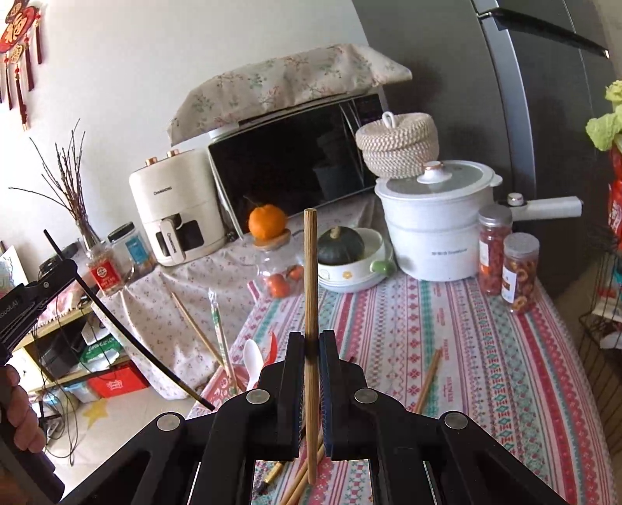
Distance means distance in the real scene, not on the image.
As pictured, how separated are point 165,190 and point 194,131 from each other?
20.6cm

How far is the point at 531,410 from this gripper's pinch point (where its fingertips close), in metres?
0.322

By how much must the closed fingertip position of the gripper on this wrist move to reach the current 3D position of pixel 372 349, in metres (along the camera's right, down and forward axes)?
(0.094, 0.105, 0.305)

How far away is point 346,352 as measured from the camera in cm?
44.5

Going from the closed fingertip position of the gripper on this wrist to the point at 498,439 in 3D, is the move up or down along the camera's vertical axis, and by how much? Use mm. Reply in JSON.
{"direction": "down", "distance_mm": 169}

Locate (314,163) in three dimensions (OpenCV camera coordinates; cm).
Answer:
(0.5, -24.6, 69.8)

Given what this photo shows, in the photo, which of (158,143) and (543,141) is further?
(158,143)

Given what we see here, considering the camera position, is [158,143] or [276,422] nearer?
[276,422]

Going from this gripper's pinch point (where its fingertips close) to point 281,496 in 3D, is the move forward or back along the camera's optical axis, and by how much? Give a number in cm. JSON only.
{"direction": "forward", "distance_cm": 12.5}

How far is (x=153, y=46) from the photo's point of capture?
0.692 metres

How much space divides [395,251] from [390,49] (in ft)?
2.367

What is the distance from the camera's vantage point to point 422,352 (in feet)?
1.294

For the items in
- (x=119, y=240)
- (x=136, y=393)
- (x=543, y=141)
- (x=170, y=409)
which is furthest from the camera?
(x=136, y=393)

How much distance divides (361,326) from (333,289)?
0.370ft

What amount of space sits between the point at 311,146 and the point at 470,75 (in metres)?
0.453

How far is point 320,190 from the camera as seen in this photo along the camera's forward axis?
0.732 meters

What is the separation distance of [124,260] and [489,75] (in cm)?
108.3

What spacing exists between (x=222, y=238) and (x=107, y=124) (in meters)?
0.642

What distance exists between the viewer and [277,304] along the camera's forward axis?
2.034 feet

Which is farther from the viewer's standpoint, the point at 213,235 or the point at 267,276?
the point at 213,235

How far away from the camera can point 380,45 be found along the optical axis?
30.73 inches

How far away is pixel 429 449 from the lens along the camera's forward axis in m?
0.062

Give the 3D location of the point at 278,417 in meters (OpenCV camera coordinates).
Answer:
(-0.010, 0.044, 0.072)

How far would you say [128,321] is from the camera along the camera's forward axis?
73.1 centimetres

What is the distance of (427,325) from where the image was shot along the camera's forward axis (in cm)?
43.9

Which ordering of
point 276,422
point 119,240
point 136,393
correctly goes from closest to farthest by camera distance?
point 276,422 → point 119,240 → point 136,393

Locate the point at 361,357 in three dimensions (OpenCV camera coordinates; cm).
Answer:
(7.7, 15.1, 42.7)
